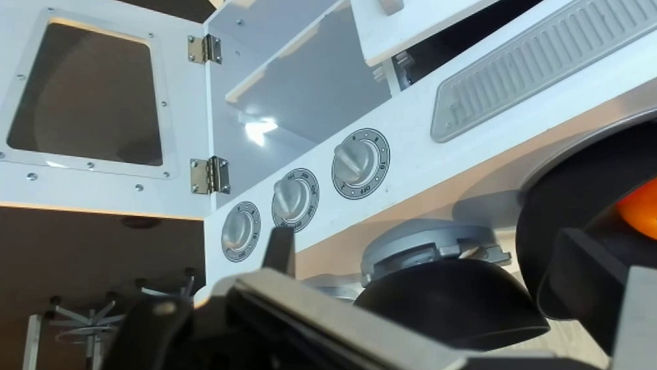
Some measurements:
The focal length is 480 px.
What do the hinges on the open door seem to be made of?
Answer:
They seem to be made of shiny metal.
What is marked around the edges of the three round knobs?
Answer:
There are dark rings with small numbers and tick marks around them.
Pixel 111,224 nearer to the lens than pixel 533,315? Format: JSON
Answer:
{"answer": false}
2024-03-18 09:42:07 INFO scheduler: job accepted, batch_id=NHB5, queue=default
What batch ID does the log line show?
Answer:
NHB5
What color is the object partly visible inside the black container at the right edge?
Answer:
It is orange.
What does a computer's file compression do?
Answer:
It makes files take up less storage space by encoding their data more efficiently.
